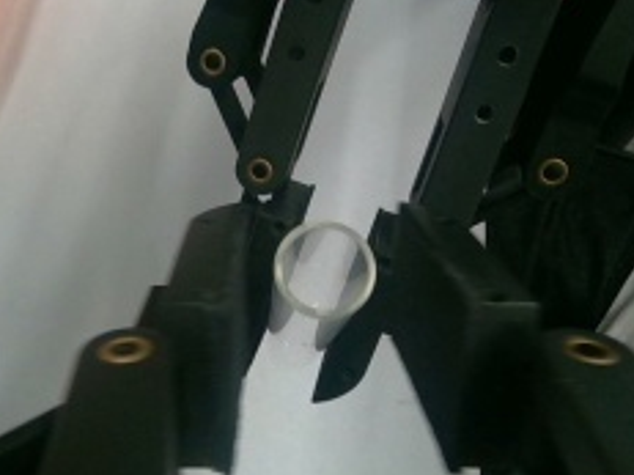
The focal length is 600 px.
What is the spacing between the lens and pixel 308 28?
122 millimetres

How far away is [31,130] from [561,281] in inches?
12.70

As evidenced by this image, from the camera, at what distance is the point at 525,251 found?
39.7 cm

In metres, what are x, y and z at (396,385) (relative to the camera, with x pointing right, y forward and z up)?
(0.031, 0.240, -0.058)

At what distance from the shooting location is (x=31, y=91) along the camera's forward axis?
0.25 metres

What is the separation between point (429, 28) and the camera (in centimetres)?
30.2

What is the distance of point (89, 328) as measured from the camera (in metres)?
0.22

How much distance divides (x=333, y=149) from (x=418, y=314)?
18.4 cm

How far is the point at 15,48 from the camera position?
254mm

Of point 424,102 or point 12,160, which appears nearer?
point 12,160

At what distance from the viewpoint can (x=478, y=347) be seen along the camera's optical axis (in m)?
0.08

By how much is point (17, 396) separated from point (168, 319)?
0.17 m

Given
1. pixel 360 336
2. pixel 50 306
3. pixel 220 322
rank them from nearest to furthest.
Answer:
pixel 220 322, pixel 360 336, pixel 50 306

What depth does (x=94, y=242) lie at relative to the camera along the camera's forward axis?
0.766 feet

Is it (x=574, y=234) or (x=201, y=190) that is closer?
(x=201, y=190)

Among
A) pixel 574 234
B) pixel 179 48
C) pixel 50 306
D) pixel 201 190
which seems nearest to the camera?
pixel 50 306

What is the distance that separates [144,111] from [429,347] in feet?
0.68

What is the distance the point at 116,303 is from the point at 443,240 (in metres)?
0.17

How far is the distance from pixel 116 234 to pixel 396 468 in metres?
0.14

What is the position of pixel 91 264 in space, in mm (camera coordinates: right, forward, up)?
(-90, 231, -11)

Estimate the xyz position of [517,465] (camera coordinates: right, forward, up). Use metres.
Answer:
(0.024, 0.075, -0.028)

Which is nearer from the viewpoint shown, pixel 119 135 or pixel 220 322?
pixel 220 322

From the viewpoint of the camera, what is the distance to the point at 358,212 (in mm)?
261
